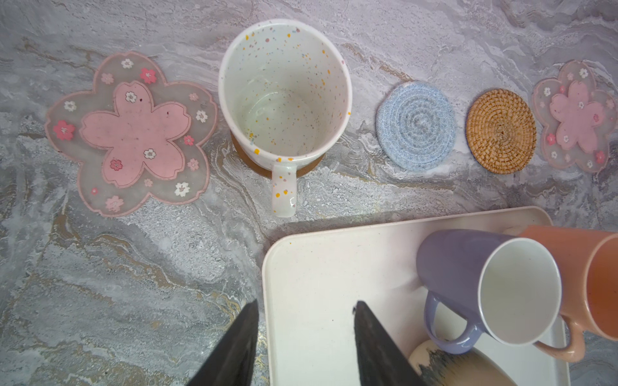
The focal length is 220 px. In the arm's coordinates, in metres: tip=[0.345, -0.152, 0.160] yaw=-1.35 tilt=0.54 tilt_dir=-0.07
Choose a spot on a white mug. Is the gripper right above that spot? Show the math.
White mug: pixel (284, 75)
Where the gripper would land: (281, 246)
Offset right in the image ≈ 0.000 m
Offset up in the image ≈ 0.156 m
Image right, in the arm's axes = (cos(yaw), sin(yaw)) = (cos(-1.35), sin(-1.35)) = (0.219, -0.976)
Image up, in the arm's axes = (-sin(yaw), cos(yaw)) = (0.976, 0.219)
Move = offset right × image right + offset up × image up = 0.000 × (0.219, -0.976) + 0.156 × (0.976, 0.219) = (0.152, 0.034) m
New position = tip + move = (0.345, -0.152) + (0.152, 0.034) = (0.497, -0.118) m
Length of the move = √(0.152² + 0.034²) = 0.156 m
Lined up (within 0.02 m)? 0.156 ≥ 0.02, so no
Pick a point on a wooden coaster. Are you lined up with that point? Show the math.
Wooden coaster: pixel (500, 127)
Where the gripper would land: (281, 246)
Offset right in the image ≈ 0.293 m
Offset up in the image ≈ 0.136 m
Image right, in the arm's axes = (cos(yaw), sin(yaw)) = (cos(-1.35), sin(-1.35)) = (0.219, -0.976)
Image up, in the arm's axes = (-sin(yaw), cos(yaw)) = (0.976, 0.219)
Move = offset right × image right + offset up × image up = 0.293 × (0.219, -0.976) + 0.136 × (0.976, 0.219) = (0.197, -0.256) m
New position = tip + move = (0.345, -0.152) + (0.197, -0.256) = (0.542, -0.408) m
Length of the move = √(0.197² + (-0.256)²) = 0.323 m
Lined up (within 0.02 m)? 0.323 ≥ 0.02, so no
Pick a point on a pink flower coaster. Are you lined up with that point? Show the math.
Pink flower coaster: pixel (134, 129)
Where the gripper would land: (281, 246)
Offset right in the image ≈ -0.148 m
Offset up in the image ≈ 0.115 m
Image right, in the arm's axes = (cos(yaw), sin(yaw)) = (cos(-1.35), sin(-1.35)) = (0.219, -0.976)
Image up, in the arm's axes = (-sin(yaw), cos(yaw)) = (0.976, 0.219)
Move = offset right × image right + offset up × image up = -0.148 × (0.219, -0.976) + 0.115 × (0.976, 0.219) = (0.080, 0.170) m
New position = tip + move = (0.345, -0.152) + (0.080, 0.170) = (0.425, 0.018) m
Length of the move = √(0.080² + 0.170²) = 0.188 m
Lined up (within 0.02 m)? 0.188 ≥ 0.02, so no
